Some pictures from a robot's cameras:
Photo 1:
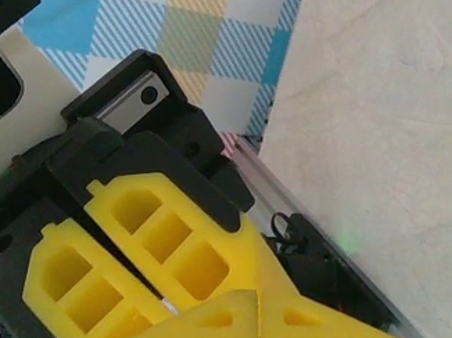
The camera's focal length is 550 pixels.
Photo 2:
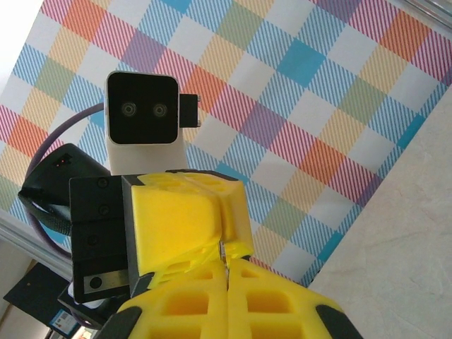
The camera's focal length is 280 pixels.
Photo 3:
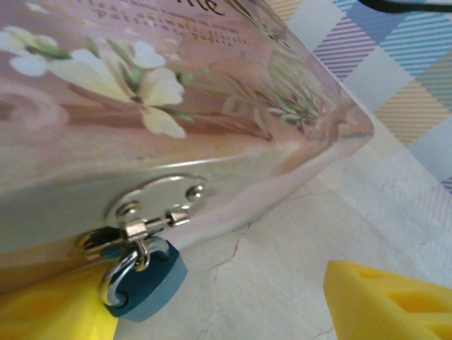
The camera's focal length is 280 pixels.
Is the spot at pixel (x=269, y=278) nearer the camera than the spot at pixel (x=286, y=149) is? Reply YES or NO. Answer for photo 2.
YES.
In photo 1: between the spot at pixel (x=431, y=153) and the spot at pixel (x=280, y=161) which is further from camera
The spot at pixel (x=280, y=161).
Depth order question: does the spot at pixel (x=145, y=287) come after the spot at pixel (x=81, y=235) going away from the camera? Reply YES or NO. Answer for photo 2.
NO.
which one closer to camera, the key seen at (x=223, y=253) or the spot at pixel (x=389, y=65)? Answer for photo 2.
The key seen at (x=223, y=253).
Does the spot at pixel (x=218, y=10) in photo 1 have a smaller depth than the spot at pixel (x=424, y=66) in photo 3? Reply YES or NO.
NO.
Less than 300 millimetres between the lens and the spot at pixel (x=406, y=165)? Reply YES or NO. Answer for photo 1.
NO.
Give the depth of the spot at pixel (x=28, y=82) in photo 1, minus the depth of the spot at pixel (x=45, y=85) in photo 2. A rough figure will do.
-562 millimetres.
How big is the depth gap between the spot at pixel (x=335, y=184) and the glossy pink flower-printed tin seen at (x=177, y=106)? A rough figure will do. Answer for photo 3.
190 millimetres.
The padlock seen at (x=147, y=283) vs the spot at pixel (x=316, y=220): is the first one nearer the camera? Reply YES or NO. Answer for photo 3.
YES.
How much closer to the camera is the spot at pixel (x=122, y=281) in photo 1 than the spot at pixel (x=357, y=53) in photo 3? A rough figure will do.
407 millimetres.
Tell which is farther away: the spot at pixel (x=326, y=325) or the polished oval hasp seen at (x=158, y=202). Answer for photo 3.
The spot at pixel (x=326, y=325).
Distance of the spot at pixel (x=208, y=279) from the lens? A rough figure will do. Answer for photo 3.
134 millimetres.
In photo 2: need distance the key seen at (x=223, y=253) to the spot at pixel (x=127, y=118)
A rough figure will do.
109 millimetres.
